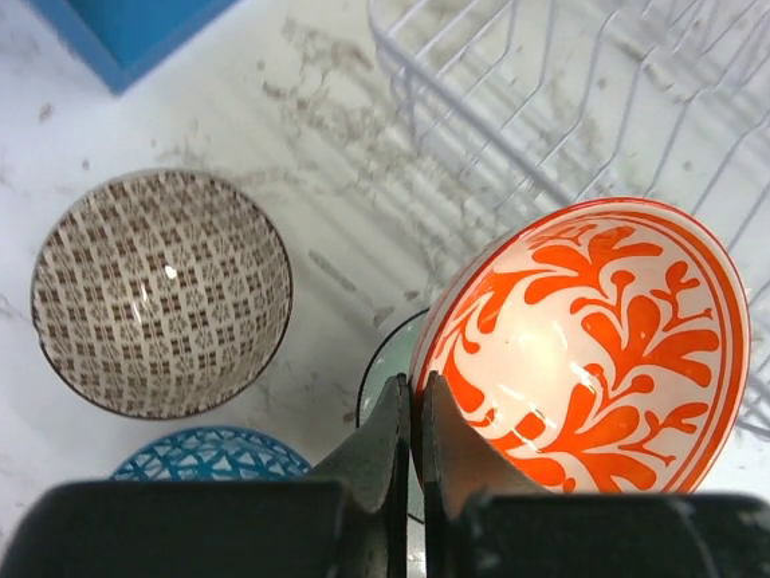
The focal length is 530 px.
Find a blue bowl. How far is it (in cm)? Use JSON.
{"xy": [212, 453], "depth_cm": 27.0}
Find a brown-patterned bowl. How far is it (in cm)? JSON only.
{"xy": [162, 279], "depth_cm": 28.8}
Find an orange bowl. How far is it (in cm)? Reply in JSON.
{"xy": [588, 343], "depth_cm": 18.4}
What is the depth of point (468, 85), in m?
0.33
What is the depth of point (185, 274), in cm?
29.1
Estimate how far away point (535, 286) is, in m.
0.17
